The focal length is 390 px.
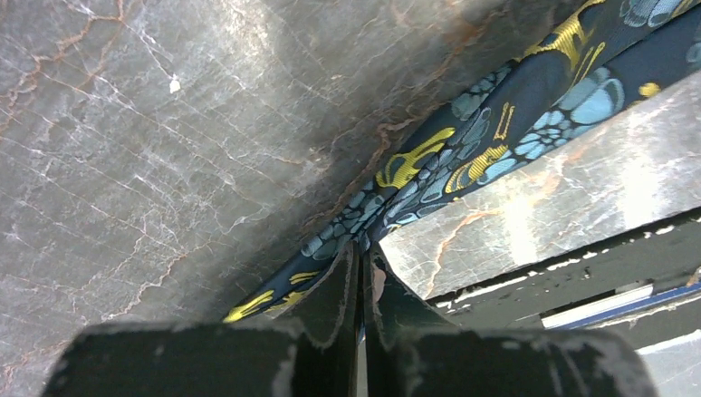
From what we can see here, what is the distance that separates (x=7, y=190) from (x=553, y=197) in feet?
0.789

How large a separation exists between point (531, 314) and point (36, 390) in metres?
0.309

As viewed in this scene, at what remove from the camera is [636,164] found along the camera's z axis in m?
0.178

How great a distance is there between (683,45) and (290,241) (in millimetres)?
180

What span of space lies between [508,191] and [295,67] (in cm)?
11.2

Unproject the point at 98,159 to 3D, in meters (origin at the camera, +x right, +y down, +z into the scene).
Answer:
(-0.100, -0.016, 0.159)

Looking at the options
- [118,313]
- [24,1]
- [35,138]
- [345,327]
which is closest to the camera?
[345,327]

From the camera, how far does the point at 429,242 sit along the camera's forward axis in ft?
0.650

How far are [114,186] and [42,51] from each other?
2.17 inches

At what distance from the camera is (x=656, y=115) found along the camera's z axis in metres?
0.164

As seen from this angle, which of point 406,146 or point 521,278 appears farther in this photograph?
point 521,278

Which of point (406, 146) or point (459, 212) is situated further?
point (459, 212)

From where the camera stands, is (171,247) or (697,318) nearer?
(171,247)

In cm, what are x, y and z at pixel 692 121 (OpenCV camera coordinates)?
(15.2, -3.4, 16.7)

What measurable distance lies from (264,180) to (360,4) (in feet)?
0.263

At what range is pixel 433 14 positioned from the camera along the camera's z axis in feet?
0.442

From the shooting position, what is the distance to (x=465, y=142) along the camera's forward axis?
15.3cm

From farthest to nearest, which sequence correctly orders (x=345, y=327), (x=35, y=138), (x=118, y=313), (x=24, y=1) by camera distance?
(x=118, y=313), (x=35, y=138), (x=24, y=1), (x=345, y=327)

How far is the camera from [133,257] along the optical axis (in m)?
0.190

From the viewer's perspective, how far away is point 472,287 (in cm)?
22.2

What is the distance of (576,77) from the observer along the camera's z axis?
0.467ft

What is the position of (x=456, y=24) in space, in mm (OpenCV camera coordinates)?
(38, -62, 137)

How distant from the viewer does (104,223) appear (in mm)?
177
